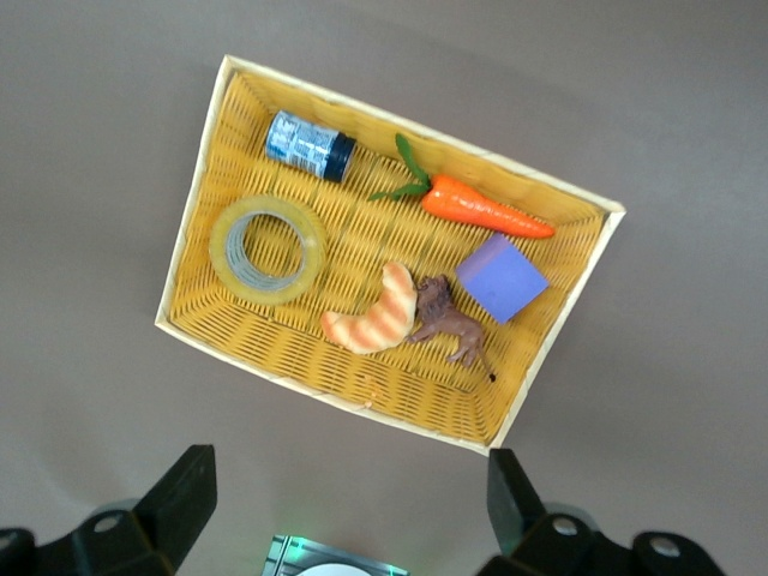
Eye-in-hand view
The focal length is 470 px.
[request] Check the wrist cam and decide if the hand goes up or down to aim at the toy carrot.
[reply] Go up to aim at the toy carrot.
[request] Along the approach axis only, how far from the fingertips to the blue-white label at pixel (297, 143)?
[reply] That'd be 29.2 centimeters.
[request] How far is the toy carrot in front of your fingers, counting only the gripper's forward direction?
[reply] Roughly 30.8 centimeters.
